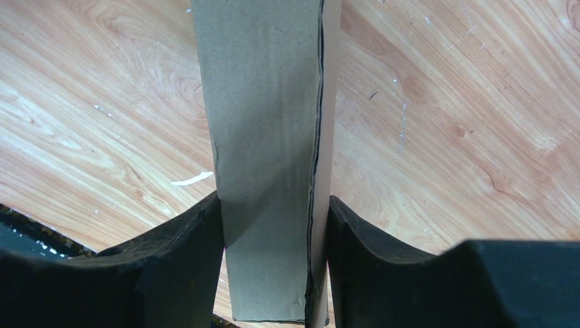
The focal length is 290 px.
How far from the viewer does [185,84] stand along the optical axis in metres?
0.198

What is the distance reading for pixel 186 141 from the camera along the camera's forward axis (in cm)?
21.3

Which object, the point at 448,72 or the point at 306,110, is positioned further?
the point at 448,72

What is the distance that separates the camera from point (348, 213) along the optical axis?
11.1 cm

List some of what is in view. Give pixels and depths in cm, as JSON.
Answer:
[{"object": "narrow folded box", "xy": [270, 137], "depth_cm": 11.2}]

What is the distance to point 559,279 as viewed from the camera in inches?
1.22

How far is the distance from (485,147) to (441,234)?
7.9 centimetres

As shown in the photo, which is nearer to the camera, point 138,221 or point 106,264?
point 106,264

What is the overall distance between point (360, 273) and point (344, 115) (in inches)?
5.76

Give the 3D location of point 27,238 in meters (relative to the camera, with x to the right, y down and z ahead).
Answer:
(-0.218, 0.064, 0.244)

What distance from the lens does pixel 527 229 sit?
24.5 centimetres

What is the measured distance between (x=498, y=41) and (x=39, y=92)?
31.0 cm

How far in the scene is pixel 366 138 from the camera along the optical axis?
0.213m

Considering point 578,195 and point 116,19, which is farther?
point 578,195

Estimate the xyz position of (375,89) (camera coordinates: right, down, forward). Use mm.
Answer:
(61, -50, 200)

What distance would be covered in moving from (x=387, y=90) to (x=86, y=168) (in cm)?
22.8

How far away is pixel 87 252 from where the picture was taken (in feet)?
0.825

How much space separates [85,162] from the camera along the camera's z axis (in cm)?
21.8
